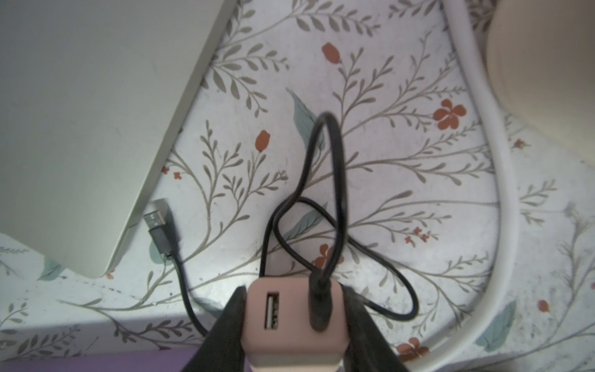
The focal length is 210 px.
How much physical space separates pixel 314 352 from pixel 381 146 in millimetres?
88

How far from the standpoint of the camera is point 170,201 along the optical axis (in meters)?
0.111

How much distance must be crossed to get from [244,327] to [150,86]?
0.099 meters

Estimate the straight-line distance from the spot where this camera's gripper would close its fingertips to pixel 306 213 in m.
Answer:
0.039

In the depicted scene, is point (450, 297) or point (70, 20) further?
point (450, 297)

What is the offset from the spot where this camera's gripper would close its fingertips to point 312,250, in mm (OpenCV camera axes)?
(9, -16, 19)

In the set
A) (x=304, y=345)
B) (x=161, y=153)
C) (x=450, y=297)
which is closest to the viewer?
(x=304, y=345)

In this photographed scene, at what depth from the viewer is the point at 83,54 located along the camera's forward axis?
88 millimetres

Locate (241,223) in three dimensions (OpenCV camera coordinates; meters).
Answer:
(-0.028, 0.020, 0.112)

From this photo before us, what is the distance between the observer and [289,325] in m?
0.077

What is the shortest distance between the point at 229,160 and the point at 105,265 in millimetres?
78

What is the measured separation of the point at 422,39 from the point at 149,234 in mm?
166

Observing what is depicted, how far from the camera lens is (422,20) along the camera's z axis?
0.314 ft

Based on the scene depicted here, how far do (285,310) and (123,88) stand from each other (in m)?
0.110

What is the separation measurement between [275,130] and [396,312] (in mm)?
118

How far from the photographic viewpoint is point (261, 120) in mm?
104

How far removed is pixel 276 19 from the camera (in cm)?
9.6

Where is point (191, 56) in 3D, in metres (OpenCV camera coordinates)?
(-0.043, -0.049, 0.087)

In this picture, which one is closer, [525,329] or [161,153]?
[161,153]

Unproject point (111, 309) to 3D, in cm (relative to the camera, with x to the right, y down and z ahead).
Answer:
(-10.7, 6.9, 12.1)

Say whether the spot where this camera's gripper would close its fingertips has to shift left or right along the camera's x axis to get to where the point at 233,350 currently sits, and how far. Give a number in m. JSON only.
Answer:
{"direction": "left", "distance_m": 0.021}

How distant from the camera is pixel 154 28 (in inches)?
3.37

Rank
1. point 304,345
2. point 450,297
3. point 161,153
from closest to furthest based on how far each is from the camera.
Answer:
point 304,345
point 161,153
point 450,297

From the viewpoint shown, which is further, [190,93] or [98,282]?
[98,282]

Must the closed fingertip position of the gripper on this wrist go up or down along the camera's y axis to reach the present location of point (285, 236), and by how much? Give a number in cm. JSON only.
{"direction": "up", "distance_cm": 2.3}

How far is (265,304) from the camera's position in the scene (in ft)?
0.267

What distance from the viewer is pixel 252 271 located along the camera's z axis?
0.117m
